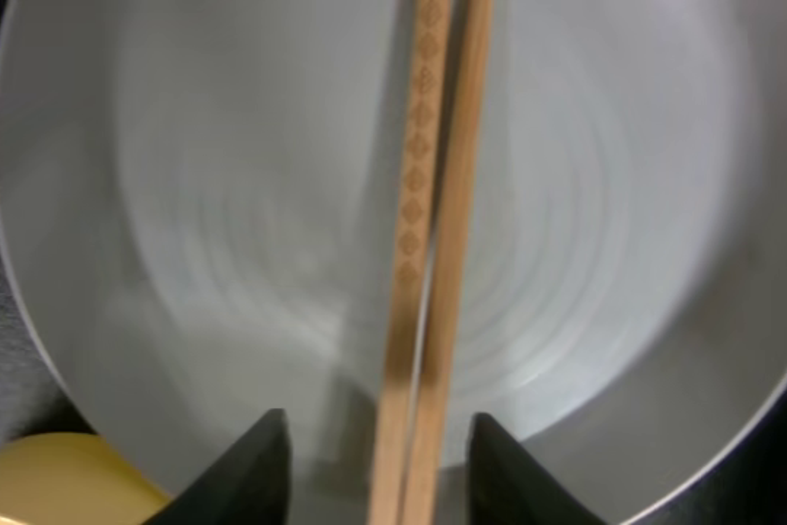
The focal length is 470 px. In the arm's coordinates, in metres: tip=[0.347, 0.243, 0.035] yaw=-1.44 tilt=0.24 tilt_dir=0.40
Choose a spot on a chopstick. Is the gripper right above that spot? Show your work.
Chopstick: pixel (414, 502)
Where the gripper would land: (375, 393)
Gap right in the picture ≈ 0.009 m
Gap up in the picture ≈ -0.027 m
Picture right, in the arm's axes = (cos(yaw), sin(yaw)) = (cos(-1.44), sin(-1.44)) = (0.130, -0.991)
Picture up, in the arm's axes = (-sin(yaw), cos(yaw)) = (0.991, 0.130)
Move = gap right × picture right + gap up × picture up = 0.009 × (0.130, -0.991) + (-0.027) × (0.991, 0.130) = (-0.026, -0.012) m
Goal = tip + move = (0.347, 0.243) + (-0.026, -0.012) = (0.321, 0.231) m
Length of the move = √((-0.026)² + (-0.012)²) = 0.029 m
Lined up (within 0.02 m)? 0.029 ≥ 0.02, so no
